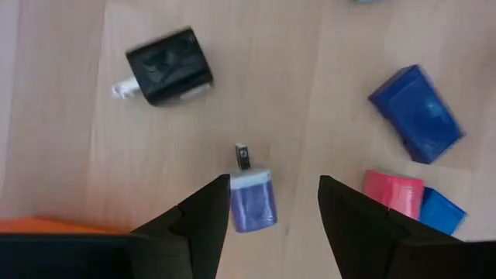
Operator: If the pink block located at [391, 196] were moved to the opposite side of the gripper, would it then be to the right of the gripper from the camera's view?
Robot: No
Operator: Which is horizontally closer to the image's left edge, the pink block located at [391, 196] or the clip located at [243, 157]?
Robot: The clip
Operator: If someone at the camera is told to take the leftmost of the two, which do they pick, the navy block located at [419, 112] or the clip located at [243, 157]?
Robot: The clip
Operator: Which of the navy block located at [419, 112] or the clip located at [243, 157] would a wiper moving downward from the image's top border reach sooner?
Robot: The navy block
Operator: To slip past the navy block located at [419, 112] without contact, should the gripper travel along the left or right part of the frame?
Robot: Left
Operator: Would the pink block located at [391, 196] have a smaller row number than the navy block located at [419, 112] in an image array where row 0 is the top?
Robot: No
